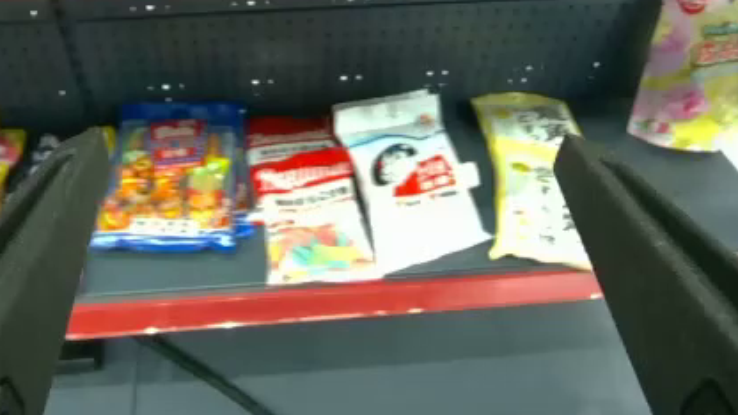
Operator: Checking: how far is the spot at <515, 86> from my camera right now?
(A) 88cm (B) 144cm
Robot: (A) 88cm
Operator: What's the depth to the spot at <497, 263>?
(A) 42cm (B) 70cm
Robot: (B) 70cm
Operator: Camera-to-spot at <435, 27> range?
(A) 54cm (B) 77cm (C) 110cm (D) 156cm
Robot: (B) 77cm
